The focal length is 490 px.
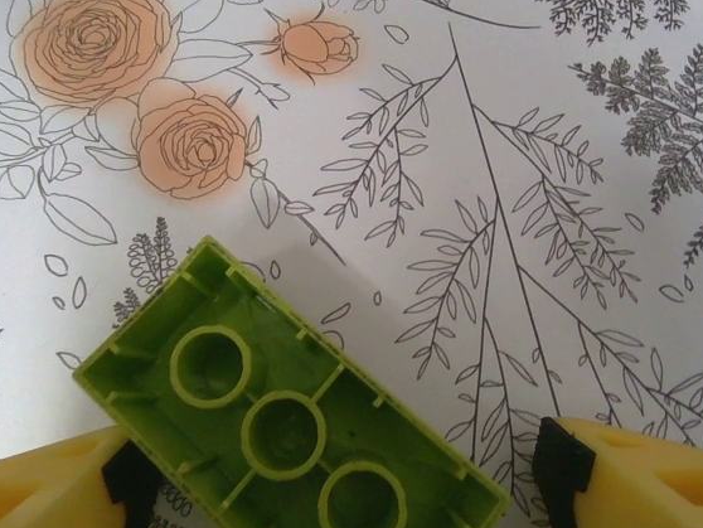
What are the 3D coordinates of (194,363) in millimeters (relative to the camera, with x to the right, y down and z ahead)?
(-28, 18, 87)

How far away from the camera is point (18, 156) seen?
0.372 ft

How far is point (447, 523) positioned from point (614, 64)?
4.35 inches

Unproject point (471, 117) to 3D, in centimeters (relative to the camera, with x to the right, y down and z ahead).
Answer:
(2.8, -3.4, 11.6)

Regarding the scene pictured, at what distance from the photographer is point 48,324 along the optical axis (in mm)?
103

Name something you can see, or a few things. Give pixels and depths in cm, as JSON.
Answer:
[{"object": "long green brick", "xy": [294, 426], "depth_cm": 8.9}]

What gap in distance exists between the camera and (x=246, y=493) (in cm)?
8.6

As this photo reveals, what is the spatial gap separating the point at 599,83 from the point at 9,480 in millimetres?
141

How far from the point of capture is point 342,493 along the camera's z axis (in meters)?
0.086

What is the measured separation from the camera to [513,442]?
0.097 metres

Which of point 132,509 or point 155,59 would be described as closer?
point 132,509

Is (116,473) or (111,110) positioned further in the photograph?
(111,110)

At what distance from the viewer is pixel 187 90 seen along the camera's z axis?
11.8 centimetres

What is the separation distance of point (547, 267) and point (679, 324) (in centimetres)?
2.9

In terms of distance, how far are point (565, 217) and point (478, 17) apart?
0.185 ft

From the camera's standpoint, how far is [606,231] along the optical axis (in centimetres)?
10.8

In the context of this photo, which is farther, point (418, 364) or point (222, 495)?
point (418, 364)

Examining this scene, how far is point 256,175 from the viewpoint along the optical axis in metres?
0.112
